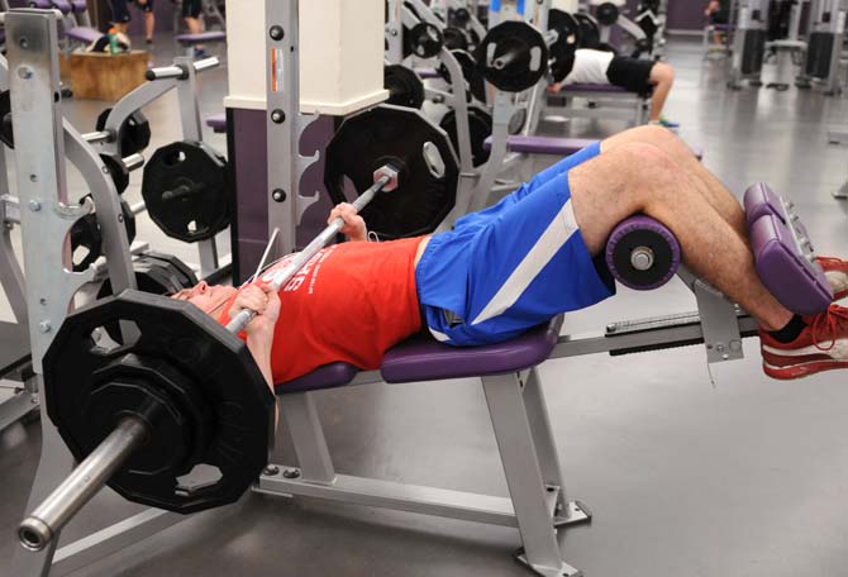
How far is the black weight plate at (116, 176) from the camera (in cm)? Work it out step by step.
Opposite edges: (102, 153), (121, 194)
Actual span ≈ 11.8 cm
Apparent span = √((121 − 102)² + (194 − 153)²) = 45 px
Focal length ≈ 900 px
Depth = focal length × actual span ÷ apparent span = 900 × 11.8 ÷ 45 = 236.0 cm
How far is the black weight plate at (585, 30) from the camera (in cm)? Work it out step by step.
Opposite edges: (581, 11), (589, 48)
Actual span ≈ 25.3 cm
Apparent span = √((589 − 581)² + (48 − 11)²) = 38 px
Depth = focal length × actual span ÷ apparent span = 900 × 25.3 ÷ 38 = 599.2 cm
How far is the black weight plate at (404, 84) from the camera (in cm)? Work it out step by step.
Opposite edges: (402, 65), (402, 106)
Actual span ≈ 17.3 cm
Apparent span = 106 − 65 = 41 px
Depth = focal length × actual span ÷ apparent span = 900 × 17.3 ÷ 41 = 379.8 cm
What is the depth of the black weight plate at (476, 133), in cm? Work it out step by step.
Opposite edges: (475, 106), (475, 167)
Actual span ≈ 29.8 cm
Apparent span = 167 − 106 = 61 px
Depth = focal length × actual span ÷ apparent span = 900 × 29.8 ÷ 61 = 439.7 cm
